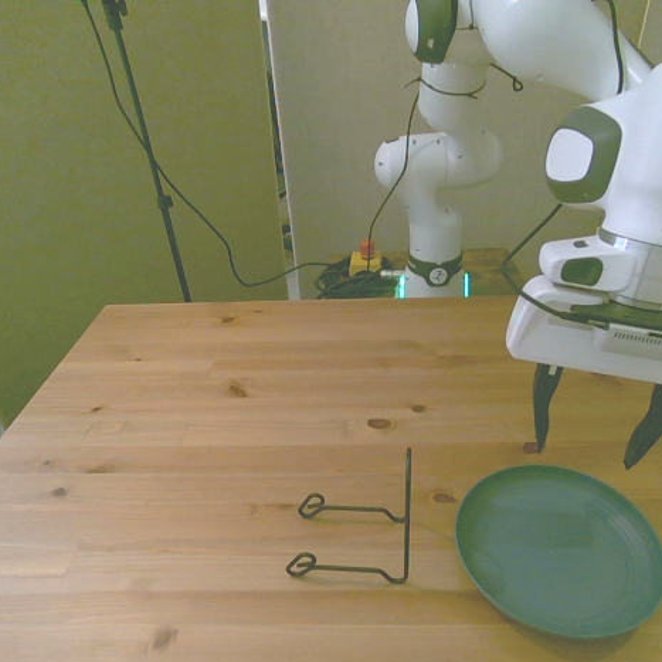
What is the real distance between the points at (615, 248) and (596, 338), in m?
0.08
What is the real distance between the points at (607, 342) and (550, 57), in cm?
33.4
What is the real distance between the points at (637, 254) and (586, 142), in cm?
10.7
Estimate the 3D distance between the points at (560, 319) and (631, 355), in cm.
6.8
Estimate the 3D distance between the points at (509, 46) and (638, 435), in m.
0.44
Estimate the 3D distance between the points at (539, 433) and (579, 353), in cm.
9.2
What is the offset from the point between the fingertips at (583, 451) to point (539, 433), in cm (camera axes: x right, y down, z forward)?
-4.7, -2.0, -1.0
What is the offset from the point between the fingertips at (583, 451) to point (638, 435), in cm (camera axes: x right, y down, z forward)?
4.1, -2.0, -2.7
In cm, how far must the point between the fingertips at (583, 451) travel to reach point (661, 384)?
10.0
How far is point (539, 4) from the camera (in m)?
0.58
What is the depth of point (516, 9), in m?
0.59
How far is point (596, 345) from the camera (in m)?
0.48
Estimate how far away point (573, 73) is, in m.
0.61
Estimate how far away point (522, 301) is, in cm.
48.2
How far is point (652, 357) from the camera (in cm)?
47.9
